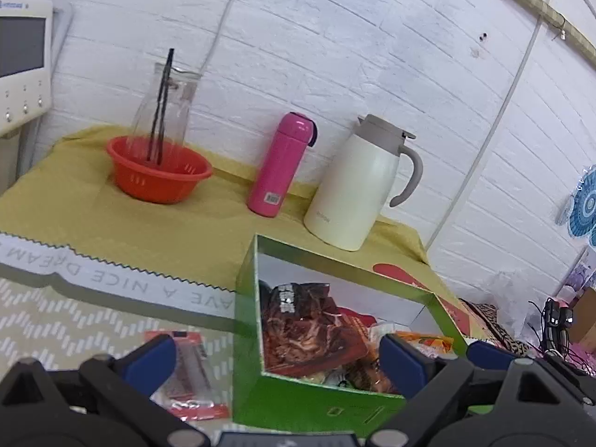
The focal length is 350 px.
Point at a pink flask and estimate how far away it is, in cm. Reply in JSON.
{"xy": [298, 131], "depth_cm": 59.2}
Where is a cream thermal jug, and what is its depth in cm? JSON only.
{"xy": [352, 192], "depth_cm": 63.4}
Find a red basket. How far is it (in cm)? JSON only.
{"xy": [166, 184], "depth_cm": 48.9}
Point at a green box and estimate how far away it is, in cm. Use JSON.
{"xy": [269, 401], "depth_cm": 24.2}
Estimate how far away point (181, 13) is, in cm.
49.6
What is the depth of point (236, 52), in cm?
55.9
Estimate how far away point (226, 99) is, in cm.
60.5
